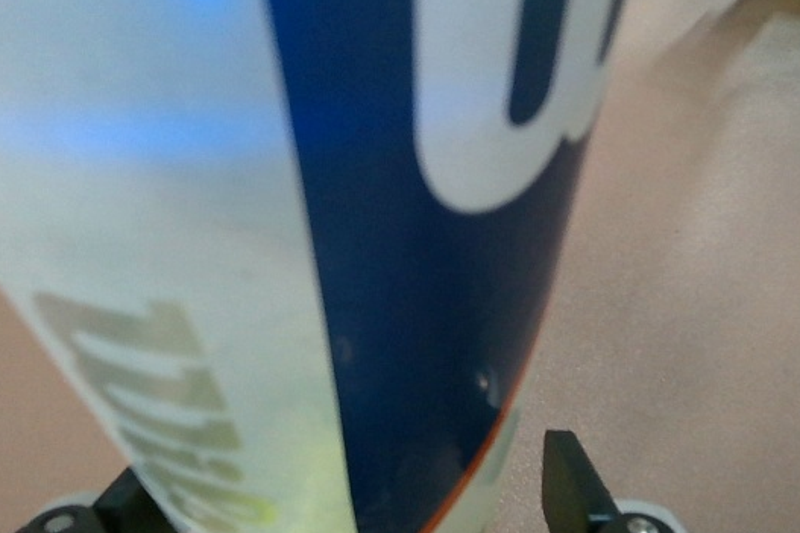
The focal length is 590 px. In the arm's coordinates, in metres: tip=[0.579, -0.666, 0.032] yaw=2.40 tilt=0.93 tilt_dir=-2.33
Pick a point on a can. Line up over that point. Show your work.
Can: pixel (298, 208)
Going straight down, the gripper lands at: (376, 520)
Gap right in the picture ≈ -0.002 m
Gap up in the picture ≈ -0.029 m, ignoring height (the point only appears above the landing spot because of the viewpoint)
Picture right, in the arm's axes = (cos(yaw), sin(yaw)) = (cos(2.40), sin(2.40)) = (-0.737, 0.675)
Picture up, in the arm's axes = (-sin(yaw), cos(yaw)) = (-0.675, -0.737)
Move = gap right * picture right + gap up * picture up = -0.002 * (-0.737, 0.675) + (-0.029) * (-0.675, -0.737) = (0.021, 0.020) m
Target = tip + move = (0.579, -0.666) + (0.021, 0.020) = (0.600, -0.646) m
Distance to move = sqrt(0.021^2 + 0.020^2) = 0.029 m
Lined up already (within 0.02 m)? 0.029 >= 0.02, so no
